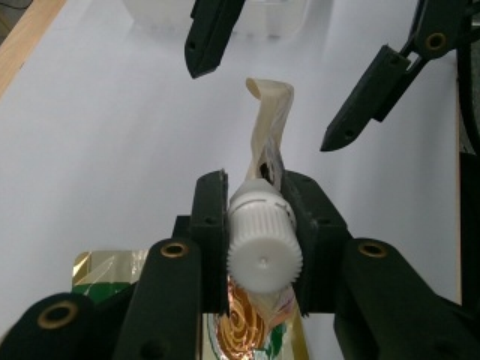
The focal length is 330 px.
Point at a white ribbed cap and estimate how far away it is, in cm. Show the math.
Position in the image: (264, 252)
Edges: (231, 236), (294, 236)
Size in the image = 294 - 231 = 63 px
True size ≈ 1.6 cm
Depth = focal length * true size / size in the image = 330 * 1.6 / 63 = 8.4 cm
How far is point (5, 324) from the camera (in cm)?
27.6
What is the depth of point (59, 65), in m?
0.405
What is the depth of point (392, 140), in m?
0.291
